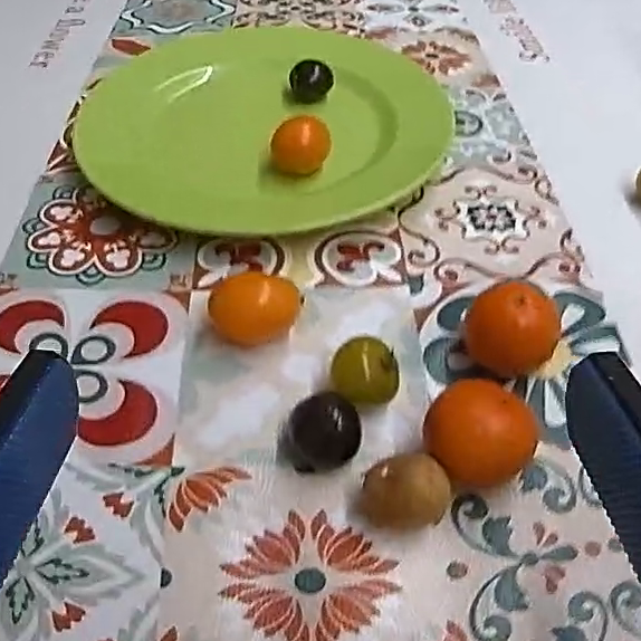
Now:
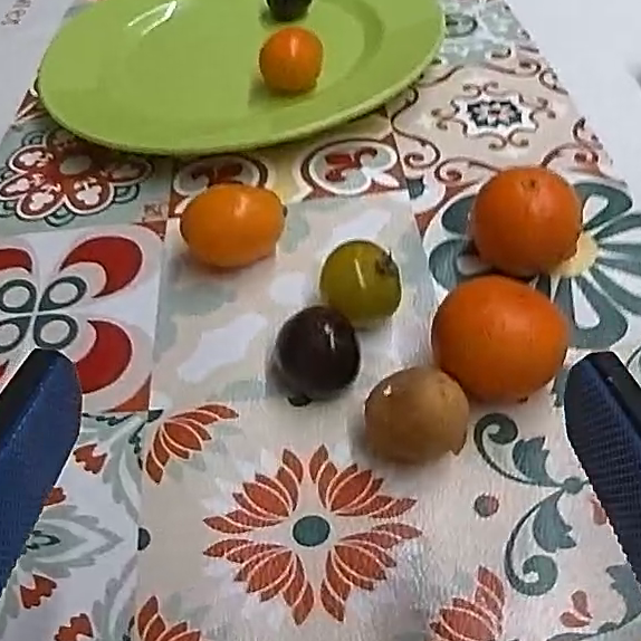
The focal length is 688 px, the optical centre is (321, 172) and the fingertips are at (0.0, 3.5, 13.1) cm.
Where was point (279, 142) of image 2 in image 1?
[298, 231]
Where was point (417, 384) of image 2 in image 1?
[408, 467]
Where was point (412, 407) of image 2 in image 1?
[403, 485]
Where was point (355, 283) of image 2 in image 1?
[361, 374]
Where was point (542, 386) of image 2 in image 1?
[512, 475]
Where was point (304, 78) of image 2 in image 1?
[320, 164]
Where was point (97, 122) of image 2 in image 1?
[128, 188]
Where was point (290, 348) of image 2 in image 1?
[301, 425]
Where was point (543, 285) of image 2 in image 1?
[520, 386]
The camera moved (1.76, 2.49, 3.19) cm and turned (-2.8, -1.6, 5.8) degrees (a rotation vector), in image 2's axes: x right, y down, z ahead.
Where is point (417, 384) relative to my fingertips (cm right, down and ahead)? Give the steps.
In image 1: (408, 467)
Lens distortion: too large to triangulate
Estimated depth ≈ 17.8 cm
Right of the camera ≈ 2.6 cm
Down from the camera ≈ 5.7 cm
Offset = (right, down, depth) - fingertips = (2.6, 5.7, 17.8) - (0.0, 3.5, 13.1) = (2.6, 2.2, 4.7) cm
Between the fingers? no
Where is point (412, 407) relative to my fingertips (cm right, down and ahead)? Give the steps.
In image 1: (403, 485)
Lens distortion: too large to triangulate
Estimated depth ≈ 17.5 cm
Right of the camera ≈ 2.4 cm
Down from the camera ≈ 6.3 cm
Offset = (right, down, depth) - fingertips = (2.4, 6.3, 17.5) - (0.0, 3.5, 13.1) = (2.4, 2.8, 4.4) cm
Between the fingers? no
